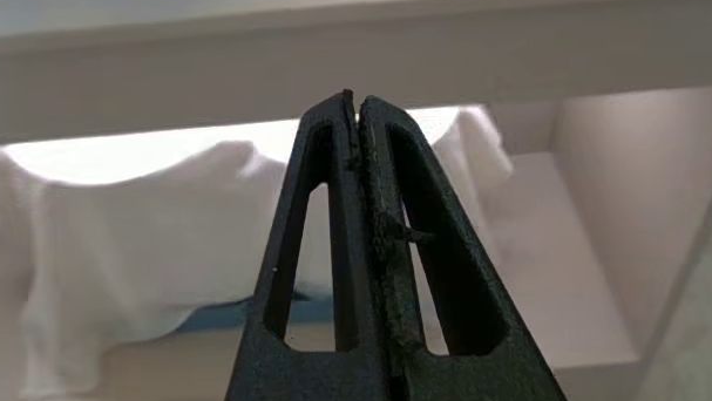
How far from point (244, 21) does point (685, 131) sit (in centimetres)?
43.2

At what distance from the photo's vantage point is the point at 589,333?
2.921ft

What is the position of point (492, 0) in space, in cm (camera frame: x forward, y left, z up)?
(49.6, -8.7, 13.0)

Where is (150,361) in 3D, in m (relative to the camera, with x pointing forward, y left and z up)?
(0.861, 0.235, -0.183)

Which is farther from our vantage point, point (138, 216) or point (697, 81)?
point (138, 216)

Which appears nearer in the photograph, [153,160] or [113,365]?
[153,160]

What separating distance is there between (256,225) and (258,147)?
0.270ft

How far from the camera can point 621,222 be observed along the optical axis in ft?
2.868

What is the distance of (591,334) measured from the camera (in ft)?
2.921

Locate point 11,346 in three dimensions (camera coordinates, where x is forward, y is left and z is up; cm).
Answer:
(87.6, 40.7, -17.2)

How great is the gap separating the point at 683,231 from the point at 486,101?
0.931 ft

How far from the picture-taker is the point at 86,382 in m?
0.838

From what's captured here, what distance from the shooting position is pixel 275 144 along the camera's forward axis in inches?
29.11

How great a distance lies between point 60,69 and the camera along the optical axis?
499mm

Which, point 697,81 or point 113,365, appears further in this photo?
point 113,365

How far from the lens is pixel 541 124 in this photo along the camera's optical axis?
3.528 ft

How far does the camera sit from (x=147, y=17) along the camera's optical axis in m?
0.482

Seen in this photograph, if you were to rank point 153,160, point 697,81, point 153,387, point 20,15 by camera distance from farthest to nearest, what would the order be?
1. point 153,387
2. point 153,160
3. point 697,81
4. point 20,15

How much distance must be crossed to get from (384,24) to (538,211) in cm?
57.0

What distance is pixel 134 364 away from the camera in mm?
860

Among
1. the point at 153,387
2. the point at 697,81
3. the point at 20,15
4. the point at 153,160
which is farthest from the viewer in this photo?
the point at 153,387

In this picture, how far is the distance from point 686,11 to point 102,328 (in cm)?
65.5

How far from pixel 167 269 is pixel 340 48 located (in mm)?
388
